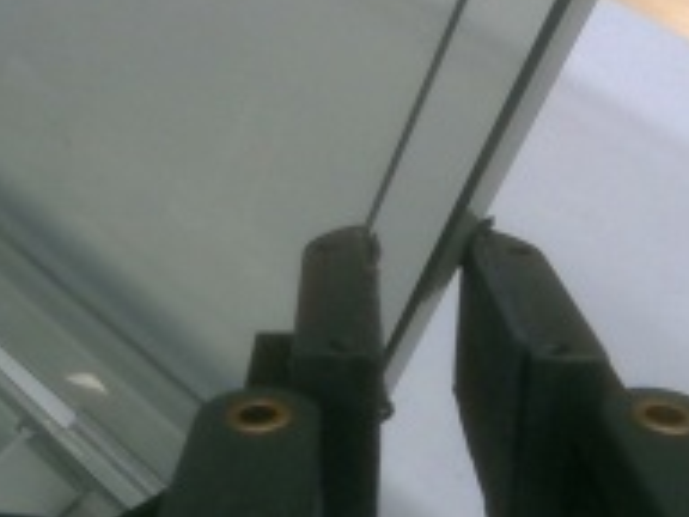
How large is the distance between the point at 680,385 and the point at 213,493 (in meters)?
0.165

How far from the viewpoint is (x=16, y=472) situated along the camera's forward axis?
0.171 meters

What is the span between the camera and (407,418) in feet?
0.624

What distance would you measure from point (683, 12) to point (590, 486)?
0.886 ft

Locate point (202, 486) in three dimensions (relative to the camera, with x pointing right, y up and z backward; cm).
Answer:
(-1.1, -1.7, -6.0)

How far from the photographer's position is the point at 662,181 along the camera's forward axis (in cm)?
22.6

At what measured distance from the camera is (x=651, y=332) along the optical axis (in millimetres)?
203

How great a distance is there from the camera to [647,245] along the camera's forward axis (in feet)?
0.706

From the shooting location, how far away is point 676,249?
21.5 cm

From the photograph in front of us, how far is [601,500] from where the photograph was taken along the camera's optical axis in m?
0.070

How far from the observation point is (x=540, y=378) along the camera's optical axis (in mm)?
75

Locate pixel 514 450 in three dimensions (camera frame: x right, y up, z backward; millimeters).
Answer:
(17, -19, -78)

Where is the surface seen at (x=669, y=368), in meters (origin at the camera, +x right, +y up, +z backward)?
(0.082, -0.028, -0.197)

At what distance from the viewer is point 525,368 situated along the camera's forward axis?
0.250 ft
